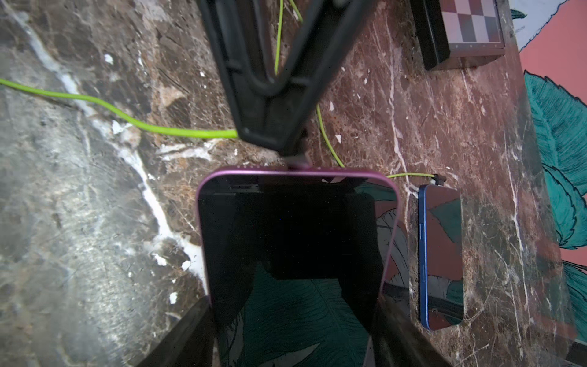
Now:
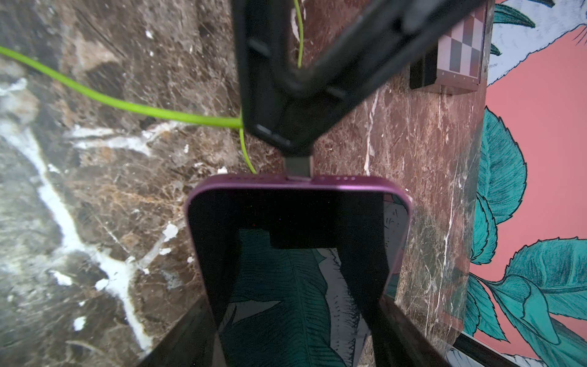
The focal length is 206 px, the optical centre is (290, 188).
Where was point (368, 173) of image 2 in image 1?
[399, 155]
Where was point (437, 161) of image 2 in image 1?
[478, 135]
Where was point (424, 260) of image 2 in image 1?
[492, 244]
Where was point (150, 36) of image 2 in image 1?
[203, 75]
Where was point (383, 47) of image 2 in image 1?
moved
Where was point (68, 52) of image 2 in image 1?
[155, 97]
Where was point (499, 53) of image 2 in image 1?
[523, 15]
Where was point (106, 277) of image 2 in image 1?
[189, 259]
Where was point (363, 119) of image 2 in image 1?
[383, 106]
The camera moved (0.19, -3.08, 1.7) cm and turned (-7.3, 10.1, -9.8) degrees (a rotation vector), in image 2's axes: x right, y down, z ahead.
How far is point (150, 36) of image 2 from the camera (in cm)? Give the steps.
In image 1: (203, 75)
Lens distortion: small, but non-square pixels can throw off triangulation
Depth ≈ 10.7 cm
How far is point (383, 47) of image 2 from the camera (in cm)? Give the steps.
In image 1: it moved, so can't triangulate
Depth ≈ 3.3 cm
